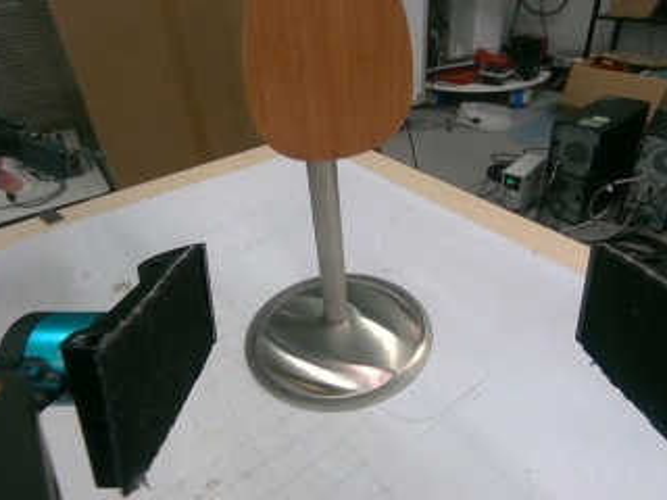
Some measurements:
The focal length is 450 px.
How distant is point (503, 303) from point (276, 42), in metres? It's about 0.28 meters.
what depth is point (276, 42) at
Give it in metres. It's about 0.19 meters away.
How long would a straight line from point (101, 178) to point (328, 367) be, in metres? ~2.07 meters
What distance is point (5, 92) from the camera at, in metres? It's about 2.19 meters away.
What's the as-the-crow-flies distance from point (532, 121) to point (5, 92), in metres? About 2.72 meters, straight-line.
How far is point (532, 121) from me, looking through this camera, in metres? Estimated at 2.54 meters.
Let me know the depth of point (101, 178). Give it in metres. Looks like 2.07 meters.
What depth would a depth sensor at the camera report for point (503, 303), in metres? Depth: 0.38 meters.
